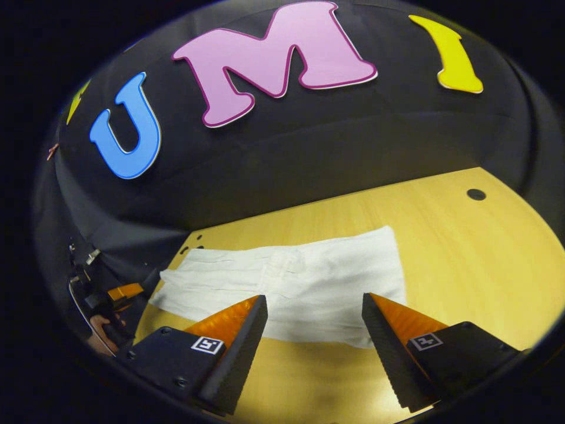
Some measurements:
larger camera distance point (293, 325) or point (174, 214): point (174, 214)
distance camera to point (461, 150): 31.4 cm
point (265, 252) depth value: 46.1 cm
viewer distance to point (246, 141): 39.6 cm
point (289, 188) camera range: 50.9 cm
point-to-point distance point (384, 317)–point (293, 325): 22.3 cm
